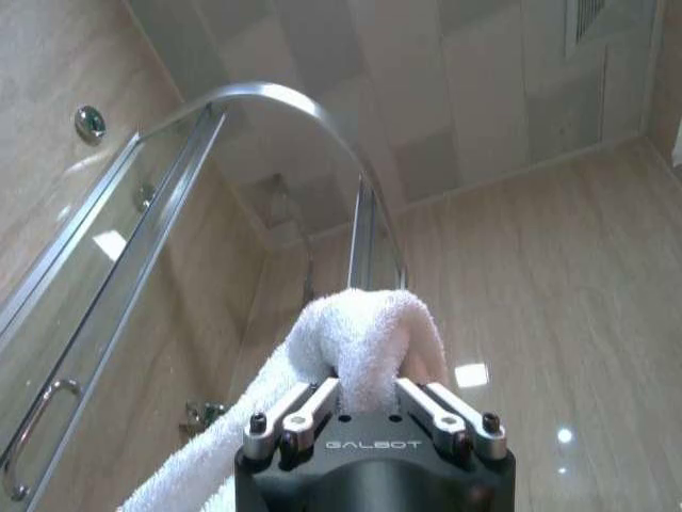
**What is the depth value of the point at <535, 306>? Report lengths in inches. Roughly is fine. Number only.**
53

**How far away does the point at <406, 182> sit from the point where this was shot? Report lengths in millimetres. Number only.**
1842

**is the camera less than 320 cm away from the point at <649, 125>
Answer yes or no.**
Yes

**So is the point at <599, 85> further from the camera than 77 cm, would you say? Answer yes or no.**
Yes

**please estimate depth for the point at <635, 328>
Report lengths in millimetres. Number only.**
1177

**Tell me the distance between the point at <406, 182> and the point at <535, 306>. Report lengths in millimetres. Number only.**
778

